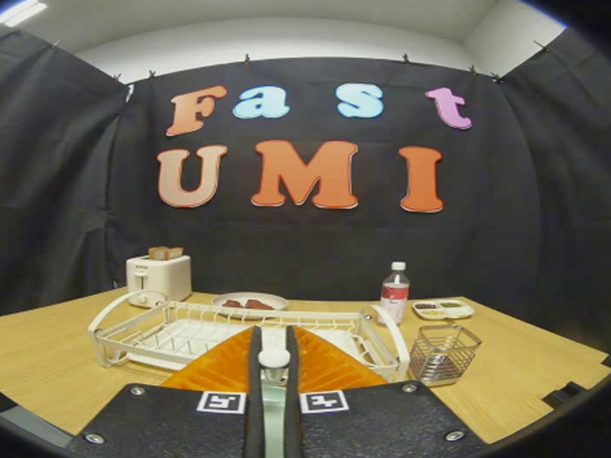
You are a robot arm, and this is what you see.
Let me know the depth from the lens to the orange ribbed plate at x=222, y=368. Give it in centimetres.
8.8 centimetres, roughly.
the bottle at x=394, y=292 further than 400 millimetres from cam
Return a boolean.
true
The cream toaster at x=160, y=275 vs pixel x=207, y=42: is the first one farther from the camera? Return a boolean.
false
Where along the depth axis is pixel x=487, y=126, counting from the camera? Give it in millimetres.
Around 861 millimetres.
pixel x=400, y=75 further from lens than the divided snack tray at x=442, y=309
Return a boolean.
true
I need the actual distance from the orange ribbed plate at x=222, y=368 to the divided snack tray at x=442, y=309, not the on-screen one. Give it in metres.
I'd say 0.740 metres.
